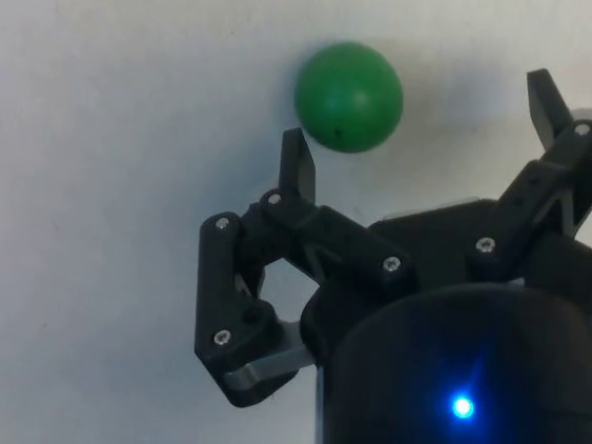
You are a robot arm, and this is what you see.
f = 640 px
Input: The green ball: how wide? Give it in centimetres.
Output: 4.3 cm
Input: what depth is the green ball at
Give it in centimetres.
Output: 23.9 cm
